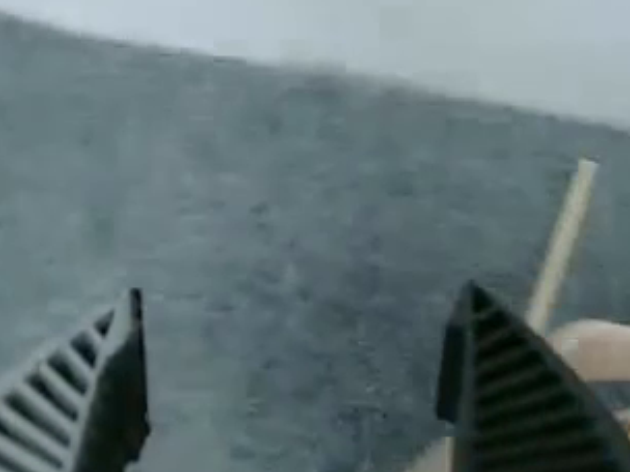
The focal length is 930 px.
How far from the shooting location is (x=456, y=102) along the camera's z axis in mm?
441

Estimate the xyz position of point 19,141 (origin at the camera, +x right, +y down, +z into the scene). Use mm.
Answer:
(-125, -40, 388)

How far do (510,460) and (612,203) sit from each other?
0.361 m

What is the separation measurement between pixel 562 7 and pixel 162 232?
0.635 ft

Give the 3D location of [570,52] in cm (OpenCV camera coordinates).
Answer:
(11.3, -8.2, 42.4)

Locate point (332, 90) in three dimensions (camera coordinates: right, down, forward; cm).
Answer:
(0.8, -6.8, 43.4)

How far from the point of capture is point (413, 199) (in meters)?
0.419

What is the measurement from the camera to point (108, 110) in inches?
15.99

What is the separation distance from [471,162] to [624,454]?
347mm

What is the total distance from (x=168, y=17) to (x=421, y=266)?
16.0 cm

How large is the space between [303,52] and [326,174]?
6.2cm

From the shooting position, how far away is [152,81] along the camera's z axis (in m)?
0.419

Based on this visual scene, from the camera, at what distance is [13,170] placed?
1.248ft

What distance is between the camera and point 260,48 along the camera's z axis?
1.432 feet

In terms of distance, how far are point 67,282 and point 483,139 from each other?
0.202m

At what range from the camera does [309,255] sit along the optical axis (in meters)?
0.392

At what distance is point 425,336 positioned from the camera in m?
0.386

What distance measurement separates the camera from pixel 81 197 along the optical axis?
15.00 inches
